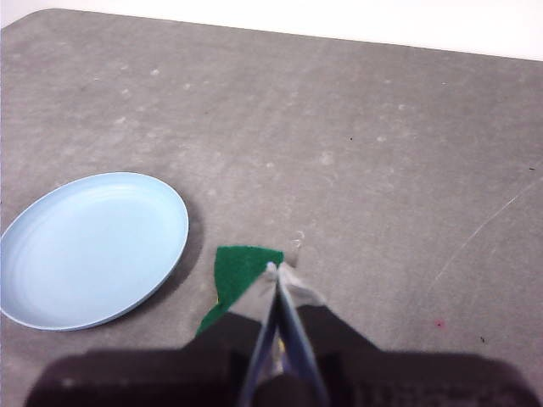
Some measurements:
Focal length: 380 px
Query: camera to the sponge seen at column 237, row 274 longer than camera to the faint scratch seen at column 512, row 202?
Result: no
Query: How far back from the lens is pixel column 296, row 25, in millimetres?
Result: 739 mm
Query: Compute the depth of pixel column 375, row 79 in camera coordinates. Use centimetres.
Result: 63.0 cm
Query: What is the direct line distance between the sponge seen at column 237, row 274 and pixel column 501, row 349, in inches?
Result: 9.4 in
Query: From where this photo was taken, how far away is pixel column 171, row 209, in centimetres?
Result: 43.6 cm
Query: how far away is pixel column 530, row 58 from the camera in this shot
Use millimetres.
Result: 649 mm
